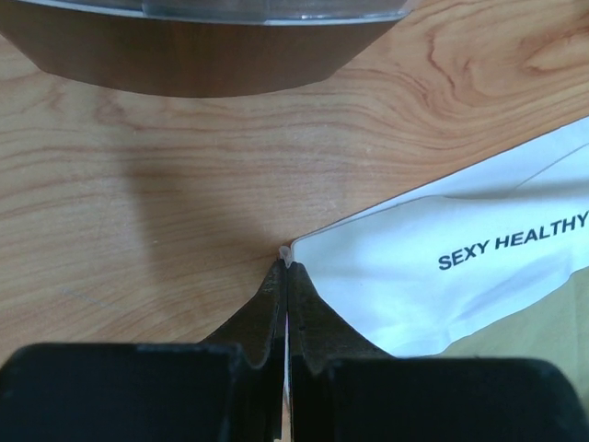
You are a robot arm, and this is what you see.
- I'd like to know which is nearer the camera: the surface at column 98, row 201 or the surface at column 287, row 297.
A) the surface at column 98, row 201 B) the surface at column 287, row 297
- B) the surface at column 287, row 297
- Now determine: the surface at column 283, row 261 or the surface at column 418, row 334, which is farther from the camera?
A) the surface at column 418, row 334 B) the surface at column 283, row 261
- A) the surface at column 418, row 334
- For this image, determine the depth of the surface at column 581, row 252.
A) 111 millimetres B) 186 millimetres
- B) 186 millimetres
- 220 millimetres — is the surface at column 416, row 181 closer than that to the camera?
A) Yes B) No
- A) Yes
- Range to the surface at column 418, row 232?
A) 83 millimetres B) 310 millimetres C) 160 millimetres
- C) 160 millimetres
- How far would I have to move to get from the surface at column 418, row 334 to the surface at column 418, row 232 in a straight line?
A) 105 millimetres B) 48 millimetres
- B) 48 millimetres
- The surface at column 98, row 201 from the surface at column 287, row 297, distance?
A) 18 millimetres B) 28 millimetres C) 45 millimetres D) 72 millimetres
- D) 72 millimetres
